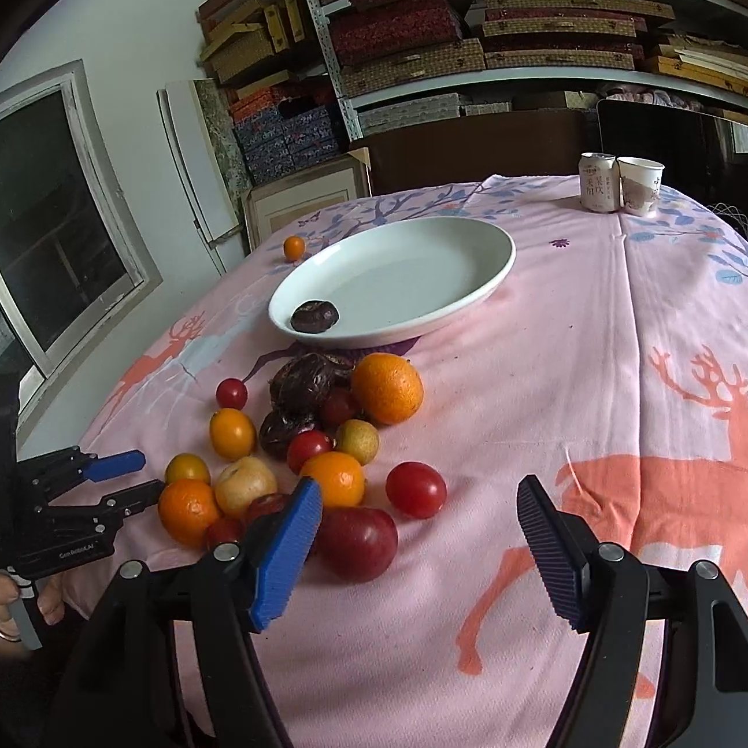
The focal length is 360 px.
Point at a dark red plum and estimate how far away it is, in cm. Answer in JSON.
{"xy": [358, 543], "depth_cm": 14.2}
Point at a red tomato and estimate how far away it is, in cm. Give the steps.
Position in the image: (416, 489)
Edges: (390, 471), (441, 509)
Apparent size = √((441 − 390)² + (509 − 471)²) = 64 px
Real size ≈ 3.2 cm
Depth = focal length × real size / apparent size = 360 × 3.2 / 64 = 18.0 cm
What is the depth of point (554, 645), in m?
0.111
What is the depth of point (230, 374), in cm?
32.5
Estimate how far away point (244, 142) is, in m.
1.235
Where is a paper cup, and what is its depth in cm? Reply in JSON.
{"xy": [641, 185], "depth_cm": 37.0}
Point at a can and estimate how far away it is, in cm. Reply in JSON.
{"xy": [598, 182], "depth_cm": 40.7}
